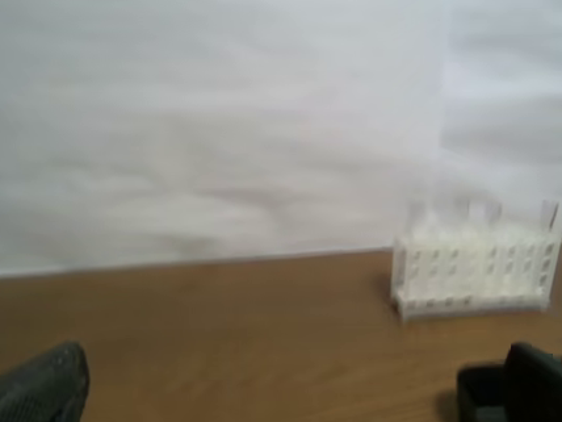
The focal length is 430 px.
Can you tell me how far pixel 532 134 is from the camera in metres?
0.626

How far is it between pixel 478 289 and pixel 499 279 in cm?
2.6

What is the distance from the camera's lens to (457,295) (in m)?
0.484

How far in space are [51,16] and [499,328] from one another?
642 mm

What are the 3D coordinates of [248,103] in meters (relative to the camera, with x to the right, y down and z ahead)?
(-0.043, -0.146, 0.579)

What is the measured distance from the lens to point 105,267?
646mm

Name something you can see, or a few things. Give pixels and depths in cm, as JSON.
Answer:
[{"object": "pale wall", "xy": [208, 105], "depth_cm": 57.6}]

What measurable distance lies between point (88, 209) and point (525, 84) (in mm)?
652

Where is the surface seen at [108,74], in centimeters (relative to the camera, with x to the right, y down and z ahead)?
(-22.2, -17.6, 55.3)

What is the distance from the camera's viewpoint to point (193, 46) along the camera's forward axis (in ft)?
1.802

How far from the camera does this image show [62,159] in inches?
23.10

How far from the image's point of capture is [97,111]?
56.8 centimetres

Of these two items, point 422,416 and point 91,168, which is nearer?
point 422,416

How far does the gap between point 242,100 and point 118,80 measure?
0.161m

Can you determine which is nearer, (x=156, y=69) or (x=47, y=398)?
(x=47, y=398)

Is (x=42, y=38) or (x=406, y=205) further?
(x=406, y=205)

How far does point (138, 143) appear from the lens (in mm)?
587

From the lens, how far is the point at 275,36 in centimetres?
55.2
